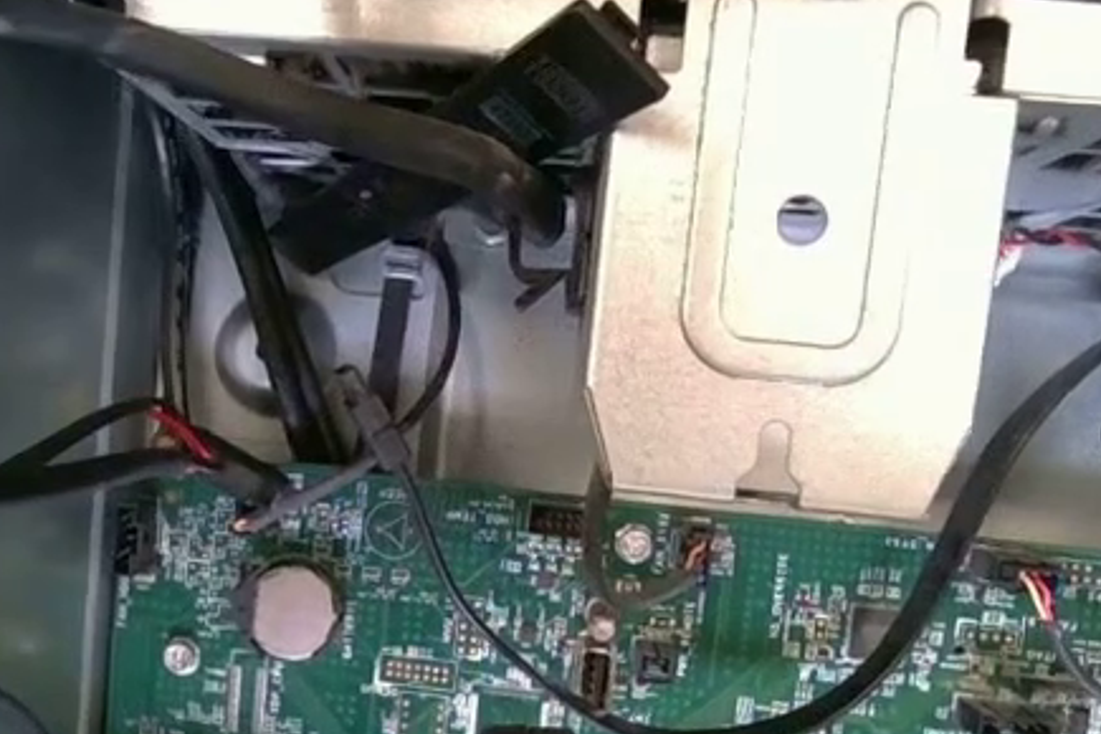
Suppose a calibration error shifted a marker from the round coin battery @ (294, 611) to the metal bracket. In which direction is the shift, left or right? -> Right.
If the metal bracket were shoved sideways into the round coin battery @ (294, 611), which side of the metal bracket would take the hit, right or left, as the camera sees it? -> Left.
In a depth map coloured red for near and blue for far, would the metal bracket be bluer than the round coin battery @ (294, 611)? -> No.
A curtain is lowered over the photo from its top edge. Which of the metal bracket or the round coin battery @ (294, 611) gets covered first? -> The metal bracket.
